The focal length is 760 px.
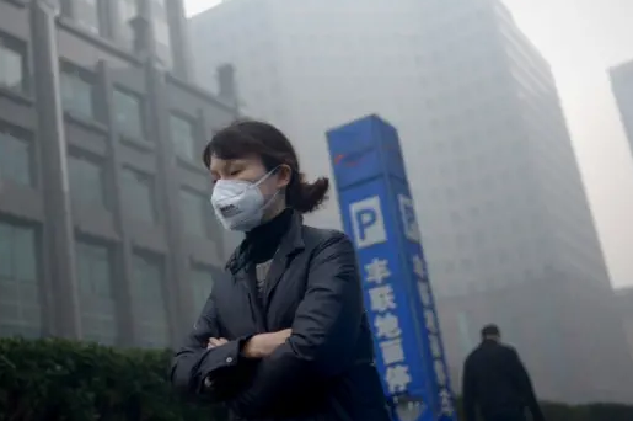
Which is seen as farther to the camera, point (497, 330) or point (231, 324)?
point (497, 330)

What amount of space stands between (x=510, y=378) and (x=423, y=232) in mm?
55314

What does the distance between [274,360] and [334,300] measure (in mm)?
198

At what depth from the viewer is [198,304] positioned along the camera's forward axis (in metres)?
23.8

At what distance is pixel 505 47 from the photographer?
6361 cm

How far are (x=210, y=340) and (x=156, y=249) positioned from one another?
2105 centimetres

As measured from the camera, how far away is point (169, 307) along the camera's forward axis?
22.3 m

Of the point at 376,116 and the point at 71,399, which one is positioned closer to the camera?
the point at 71,399

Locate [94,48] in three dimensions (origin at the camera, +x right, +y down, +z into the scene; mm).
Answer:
(-6471, -4702, 21936)

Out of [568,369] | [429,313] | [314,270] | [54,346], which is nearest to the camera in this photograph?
[314,270]

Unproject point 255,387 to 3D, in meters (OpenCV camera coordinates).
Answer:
(-0.14, 0.40, 1.75)

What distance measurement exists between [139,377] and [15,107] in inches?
501

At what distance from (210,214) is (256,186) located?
77.4 feet

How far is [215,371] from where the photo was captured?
178cm

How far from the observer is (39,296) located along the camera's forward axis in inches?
648

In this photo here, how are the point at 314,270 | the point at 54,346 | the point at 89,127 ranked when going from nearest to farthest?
the point at 314,270 < the point at 54,346 < the point at 89,127

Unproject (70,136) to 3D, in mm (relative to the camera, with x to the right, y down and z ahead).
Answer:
(-6586, -1994, 20275)

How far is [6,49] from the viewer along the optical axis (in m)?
18.1

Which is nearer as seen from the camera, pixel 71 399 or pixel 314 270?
pixel 314 270

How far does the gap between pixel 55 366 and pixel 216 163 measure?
445 cm

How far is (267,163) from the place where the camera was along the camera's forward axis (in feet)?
6.94

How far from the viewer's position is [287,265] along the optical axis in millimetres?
1948

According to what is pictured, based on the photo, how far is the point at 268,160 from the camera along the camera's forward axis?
212 cm
